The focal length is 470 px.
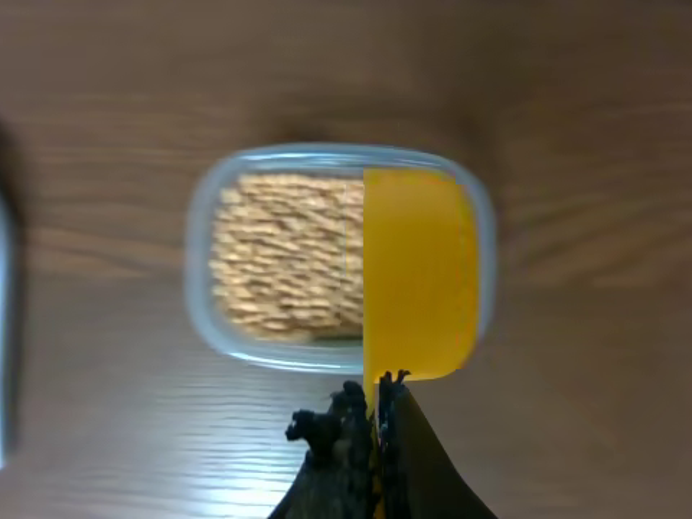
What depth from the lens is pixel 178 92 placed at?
324mm

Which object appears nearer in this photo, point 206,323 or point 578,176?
point 206,323

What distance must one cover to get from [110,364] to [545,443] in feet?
1.004

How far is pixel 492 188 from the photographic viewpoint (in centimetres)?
31.5

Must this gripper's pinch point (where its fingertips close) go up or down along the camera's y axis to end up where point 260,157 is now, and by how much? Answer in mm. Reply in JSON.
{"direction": "up", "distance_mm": 89}

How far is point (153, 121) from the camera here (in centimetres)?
32.5

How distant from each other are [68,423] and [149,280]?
116mm

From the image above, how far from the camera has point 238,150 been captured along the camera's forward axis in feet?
1.059

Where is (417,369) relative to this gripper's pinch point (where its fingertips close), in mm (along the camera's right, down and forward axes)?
(15, -7, 22)

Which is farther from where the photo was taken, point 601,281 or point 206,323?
point 601,281

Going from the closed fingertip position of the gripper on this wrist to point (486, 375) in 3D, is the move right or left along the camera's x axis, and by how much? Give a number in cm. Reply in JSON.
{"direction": "right", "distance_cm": 9.4}

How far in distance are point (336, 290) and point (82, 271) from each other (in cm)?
18.7

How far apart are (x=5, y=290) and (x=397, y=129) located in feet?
0.935

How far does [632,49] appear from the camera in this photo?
311mm

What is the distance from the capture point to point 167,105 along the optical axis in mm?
325

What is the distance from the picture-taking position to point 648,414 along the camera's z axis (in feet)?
1.027

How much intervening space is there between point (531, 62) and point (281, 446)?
0.314 m

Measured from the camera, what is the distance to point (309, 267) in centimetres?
27.1

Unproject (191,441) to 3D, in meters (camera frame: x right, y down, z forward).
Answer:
(-0.107, 0.127, 0.327)

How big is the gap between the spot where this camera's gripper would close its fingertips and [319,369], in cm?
16.0

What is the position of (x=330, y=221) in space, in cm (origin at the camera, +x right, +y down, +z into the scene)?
(-0.9, -2.2, 27.3)

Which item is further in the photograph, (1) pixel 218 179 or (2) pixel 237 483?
(2) pixel 237 483

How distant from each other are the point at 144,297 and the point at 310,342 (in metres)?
0.138

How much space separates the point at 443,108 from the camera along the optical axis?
317mm

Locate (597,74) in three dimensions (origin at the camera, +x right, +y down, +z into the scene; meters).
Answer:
(0.172, -0.127, 0.312)
